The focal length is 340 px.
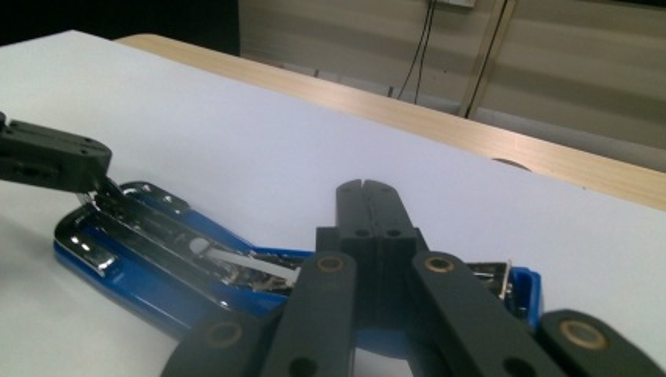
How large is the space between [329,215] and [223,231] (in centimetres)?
6.3

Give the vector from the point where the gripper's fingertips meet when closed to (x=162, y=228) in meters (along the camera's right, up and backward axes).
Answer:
(-0.089, -0.013, -0.049)

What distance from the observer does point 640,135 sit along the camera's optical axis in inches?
44.68

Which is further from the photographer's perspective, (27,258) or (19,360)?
(27,258)

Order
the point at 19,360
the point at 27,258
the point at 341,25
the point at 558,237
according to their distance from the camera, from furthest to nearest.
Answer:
the point at 341,25, the point at 558,237, the point at 27,258, the point at 19,360

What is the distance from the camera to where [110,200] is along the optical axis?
171 mm

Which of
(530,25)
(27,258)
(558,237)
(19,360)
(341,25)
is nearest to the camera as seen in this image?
(19,360)

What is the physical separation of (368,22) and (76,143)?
50.10 inches

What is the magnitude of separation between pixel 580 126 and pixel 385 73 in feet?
2.368

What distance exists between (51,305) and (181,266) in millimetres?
65

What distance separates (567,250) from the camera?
19.8 centimetres

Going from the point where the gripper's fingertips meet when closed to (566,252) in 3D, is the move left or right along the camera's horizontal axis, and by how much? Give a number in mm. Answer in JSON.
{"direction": "right", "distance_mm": 127}

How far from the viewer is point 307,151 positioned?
10.26 inches

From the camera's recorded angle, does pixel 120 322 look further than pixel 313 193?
No

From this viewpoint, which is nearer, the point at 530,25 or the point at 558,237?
the point at 558,237

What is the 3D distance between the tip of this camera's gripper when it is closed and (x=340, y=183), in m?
0.123

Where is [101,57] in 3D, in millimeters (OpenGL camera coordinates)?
(-258, 146, -378)

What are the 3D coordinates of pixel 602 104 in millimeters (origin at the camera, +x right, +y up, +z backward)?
(905, 280, -1135)

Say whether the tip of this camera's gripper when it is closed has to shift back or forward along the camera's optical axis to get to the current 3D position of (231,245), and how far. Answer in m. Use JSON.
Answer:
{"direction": "forward", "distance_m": 0.056}

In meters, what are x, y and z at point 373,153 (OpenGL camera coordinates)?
(0.031, 0.027, -0.264)

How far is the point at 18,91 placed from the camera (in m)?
0.306

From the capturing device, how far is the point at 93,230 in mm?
166

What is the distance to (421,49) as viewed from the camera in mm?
1248

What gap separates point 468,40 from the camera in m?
1.194

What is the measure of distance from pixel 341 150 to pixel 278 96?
10.5 cm

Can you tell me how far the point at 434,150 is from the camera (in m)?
0.273

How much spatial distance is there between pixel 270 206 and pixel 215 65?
0.299m
